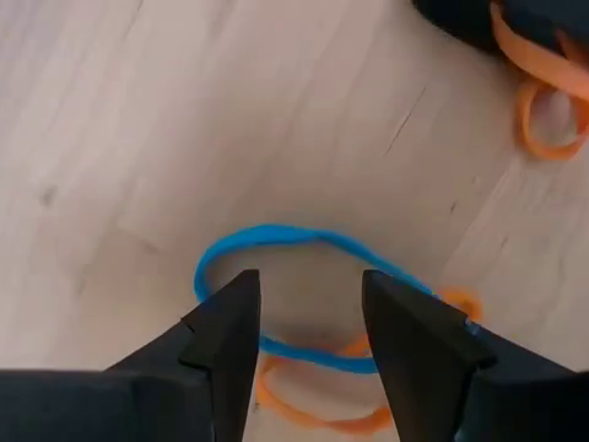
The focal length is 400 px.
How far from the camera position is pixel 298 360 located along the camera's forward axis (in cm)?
12.3

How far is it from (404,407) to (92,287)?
87 millimetres

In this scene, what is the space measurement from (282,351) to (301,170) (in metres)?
0.055

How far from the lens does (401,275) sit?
12.3 cm

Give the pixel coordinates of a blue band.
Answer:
[300, 295]

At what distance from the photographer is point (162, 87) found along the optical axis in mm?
104

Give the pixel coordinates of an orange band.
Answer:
(311, 405)

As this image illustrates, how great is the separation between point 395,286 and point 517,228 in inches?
2.30

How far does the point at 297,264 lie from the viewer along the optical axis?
11.8 centimetres

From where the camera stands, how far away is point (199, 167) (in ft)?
0.357

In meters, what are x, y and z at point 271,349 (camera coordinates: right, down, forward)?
(-0.007, 0.039, 0.120)

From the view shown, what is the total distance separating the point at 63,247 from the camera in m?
0.107

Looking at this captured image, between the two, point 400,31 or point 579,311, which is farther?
point 579,311

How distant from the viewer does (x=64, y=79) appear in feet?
0.327

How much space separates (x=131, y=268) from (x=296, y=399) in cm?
6.5

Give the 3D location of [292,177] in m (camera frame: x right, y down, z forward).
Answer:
(-0.001, -0.012, 0.113)

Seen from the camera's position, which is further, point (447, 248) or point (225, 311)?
point (447, 248)

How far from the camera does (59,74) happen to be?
0.099 metres

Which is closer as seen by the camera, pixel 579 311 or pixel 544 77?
pixel 544 77
